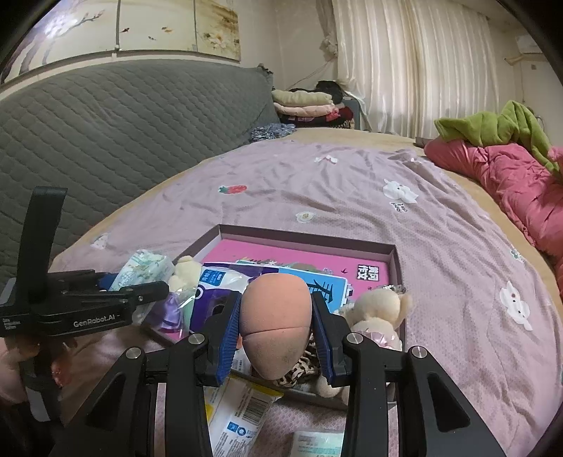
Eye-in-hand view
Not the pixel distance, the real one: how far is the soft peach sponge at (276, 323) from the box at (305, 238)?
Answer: 25.5cm.
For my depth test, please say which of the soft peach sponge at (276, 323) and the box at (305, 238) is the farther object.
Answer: The box.
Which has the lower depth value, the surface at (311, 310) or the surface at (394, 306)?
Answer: The surface at (311, 310).
